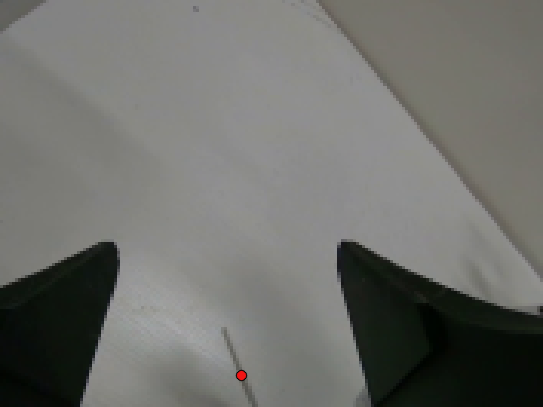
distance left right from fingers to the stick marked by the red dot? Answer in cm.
0.8 cm to the right
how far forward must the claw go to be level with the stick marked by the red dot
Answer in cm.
roughly 0.5 cm
